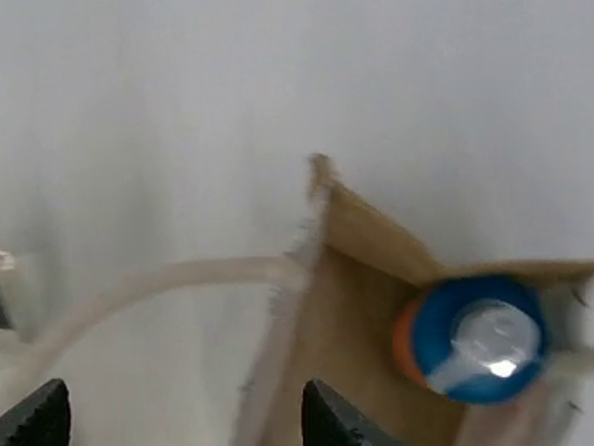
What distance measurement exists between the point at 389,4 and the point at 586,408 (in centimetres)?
28.4

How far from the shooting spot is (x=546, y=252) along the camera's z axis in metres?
0.437

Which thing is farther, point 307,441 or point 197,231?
point 197,231

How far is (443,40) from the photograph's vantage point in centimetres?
46.9

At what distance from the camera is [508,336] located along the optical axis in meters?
0.261

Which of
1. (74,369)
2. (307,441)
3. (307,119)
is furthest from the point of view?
(307,119)

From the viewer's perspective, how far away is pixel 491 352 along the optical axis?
0.872ft

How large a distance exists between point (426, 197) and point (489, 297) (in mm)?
173

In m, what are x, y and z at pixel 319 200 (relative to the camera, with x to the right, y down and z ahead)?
(0.008, -0.009, 0.289)

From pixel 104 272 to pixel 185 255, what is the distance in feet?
0.185

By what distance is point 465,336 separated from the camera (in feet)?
0.882

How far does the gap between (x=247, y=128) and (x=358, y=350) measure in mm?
163

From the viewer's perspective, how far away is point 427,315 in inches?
11.69

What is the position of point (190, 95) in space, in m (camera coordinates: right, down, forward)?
(-0.074, -0.086, 0.466)

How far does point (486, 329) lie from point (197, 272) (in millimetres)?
223

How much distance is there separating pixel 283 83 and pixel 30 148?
0.181 m

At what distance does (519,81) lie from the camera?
46.1 centimetres

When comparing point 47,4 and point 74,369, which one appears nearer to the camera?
point 74,369

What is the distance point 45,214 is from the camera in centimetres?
45.1

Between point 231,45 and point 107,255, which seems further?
point 231,45

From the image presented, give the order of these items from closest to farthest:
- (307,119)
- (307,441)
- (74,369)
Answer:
(307,441)
(74,369)
(307,119)

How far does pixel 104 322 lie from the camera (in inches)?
17.10

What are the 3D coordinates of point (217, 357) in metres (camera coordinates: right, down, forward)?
(-0.051, 0.086, 0.428)
